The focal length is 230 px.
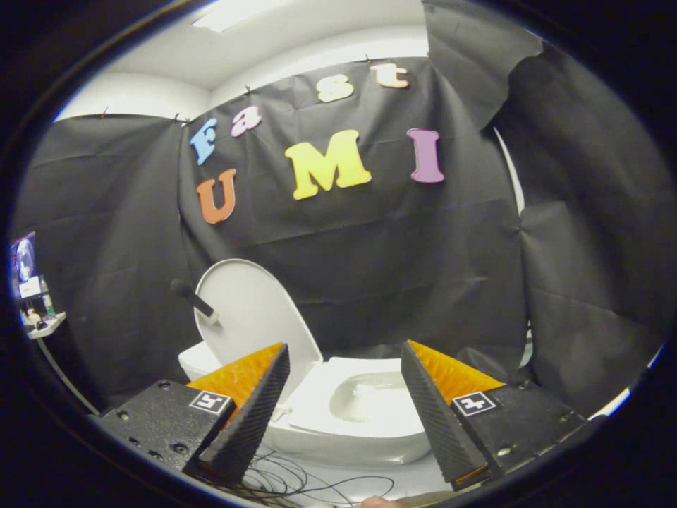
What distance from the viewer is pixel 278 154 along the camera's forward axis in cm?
106.9

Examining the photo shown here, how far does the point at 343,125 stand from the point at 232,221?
2.822ft

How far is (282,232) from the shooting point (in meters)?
1.151

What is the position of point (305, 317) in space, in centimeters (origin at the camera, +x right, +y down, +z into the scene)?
(-18.9, 40.0, 120.8)

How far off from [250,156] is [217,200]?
362 millimetres

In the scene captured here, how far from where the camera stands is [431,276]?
1000 millimetres

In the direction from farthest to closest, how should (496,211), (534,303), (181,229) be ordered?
(181,229) → (496,211) → (534,303)

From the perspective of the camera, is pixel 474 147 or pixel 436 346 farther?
pixel 436 346

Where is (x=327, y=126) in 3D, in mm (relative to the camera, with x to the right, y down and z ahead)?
(-64, -733, 968)

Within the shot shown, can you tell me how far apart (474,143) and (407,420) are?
1.141m

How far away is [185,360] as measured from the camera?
0.390 meters

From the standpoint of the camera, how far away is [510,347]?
0.747 metres

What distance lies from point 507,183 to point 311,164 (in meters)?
0.894

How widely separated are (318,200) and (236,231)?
1.776ft

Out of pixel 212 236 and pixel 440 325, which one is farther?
pixel 212 236

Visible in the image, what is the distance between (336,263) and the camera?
110.4 centimetres

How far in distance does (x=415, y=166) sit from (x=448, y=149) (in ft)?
0.636

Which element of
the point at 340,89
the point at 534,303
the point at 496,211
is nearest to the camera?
the point at 534,303

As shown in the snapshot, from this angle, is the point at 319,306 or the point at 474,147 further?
the point at 319,306

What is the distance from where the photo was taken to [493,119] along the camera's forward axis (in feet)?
1.894

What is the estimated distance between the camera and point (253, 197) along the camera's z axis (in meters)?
1.164

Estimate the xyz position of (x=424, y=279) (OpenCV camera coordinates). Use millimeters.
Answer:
(406, 135, 1013)

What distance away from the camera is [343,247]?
1081mm
